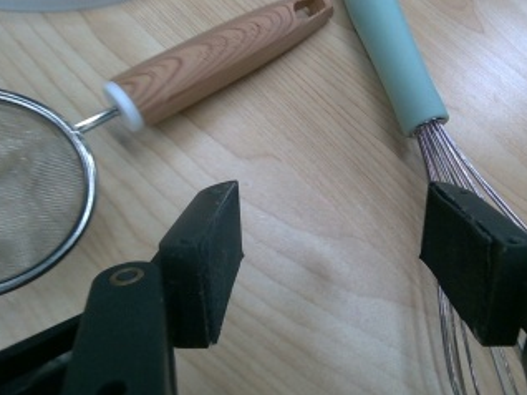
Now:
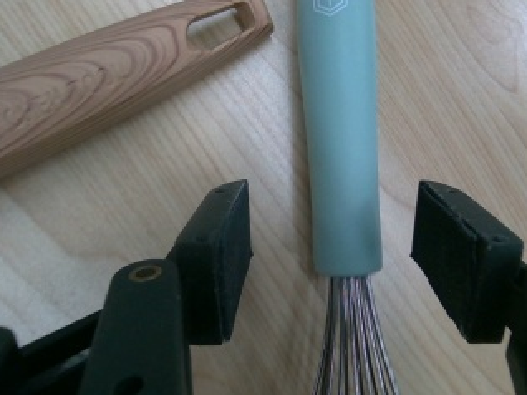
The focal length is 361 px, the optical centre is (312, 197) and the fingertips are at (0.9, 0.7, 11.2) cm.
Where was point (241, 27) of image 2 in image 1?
[312, 13]
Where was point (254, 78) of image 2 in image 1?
[328, 43]
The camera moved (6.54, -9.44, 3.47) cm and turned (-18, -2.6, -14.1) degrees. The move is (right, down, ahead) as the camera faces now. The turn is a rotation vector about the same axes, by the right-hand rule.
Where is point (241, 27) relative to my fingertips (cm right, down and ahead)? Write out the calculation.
Match in image 1: (312, 13)
Lens distortion: small
Corrected for the turn = (312, 13) rotated by (18, 2.6, 14.1) degrees = (404, -154)
Parallax in y = -154 - 27 = -181 px
Pixels from centre = -154 - 197 = -351 px
Depth = (focal length * move down - pixels from centre * move ahead) / parallax = (361 * (-9.44) - (-351) * 3.47) / (-181) = (-3407.84 - (-1217.97)) / (-181) = -2189.87 / (-181) = 12.1 cm
Right of the camera = (x - centre x) * depth / focal length = (241 - 312) * 12.1 / 361 = -2.4 cm
Down from the camera = (y - centre y) * depth / focal length = (27 - 197) * 12.1 / 361 = -5.7 cm
From the fingertips = (right, down, depth) - fingertips = (-2.4, -5.7, 12.1) - (0.9, 0.7, 11.2) = (-3.3, -6.4, 0.9) cm
Would the fingertips close on that exact spot? no
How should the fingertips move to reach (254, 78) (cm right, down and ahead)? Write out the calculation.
Match in image 1: (328, 43)
Lens distortion: small
Corrected for the turn = (328, 43) rotated by (18, 2.6, 14.1) degrees = (411, -104)
Parallax in y = -104 - 78 = -182 px
Pixels from centre = -104 - 197 = -301 px
Depth = (focal length * move down - pixels from centre * move ahead) / parallax = (361 * (-9.44) - (-301) * 3.47) / (-182) = (-3407.84 - (-1044.47)) / (-182) = -2363.37 / (-182) = 13.0 cm
Right of the camera = (x - centre x) * depth / focal length = (254 - 312) * 13.0 / 361 = -2.1 cm
Down from the camera = (y - centre y) * depth / focal length = (78 - 197) * 13.0 / 361 = -4.3 cm
From the fingertips = (right, down, depth) - fingertips = (-2.1, -4.3, 13.0) - (0.9, 0.7, 11.2) = (-3.0, -5.0, 1.8) cm
Would the fingertips close on that exact spot? no
